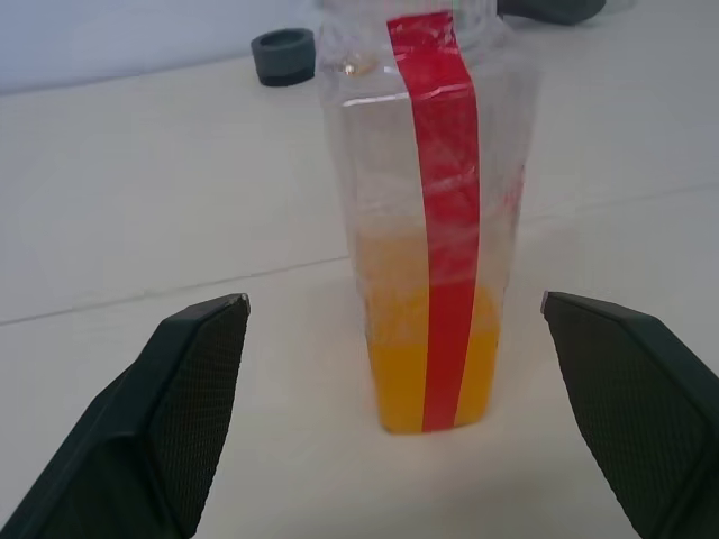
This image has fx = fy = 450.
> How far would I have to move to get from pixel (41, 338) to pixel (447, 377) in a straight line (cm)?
21.3cm.
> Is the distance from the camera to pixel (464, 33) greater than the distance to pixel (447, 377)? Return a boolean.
False
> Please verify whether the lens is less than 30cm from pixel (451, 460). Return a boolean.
True
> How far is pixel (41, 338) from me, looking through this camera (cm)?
22.8cm.
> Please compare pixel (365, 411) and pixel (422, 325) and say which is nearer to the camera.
Pixel (422, 325).
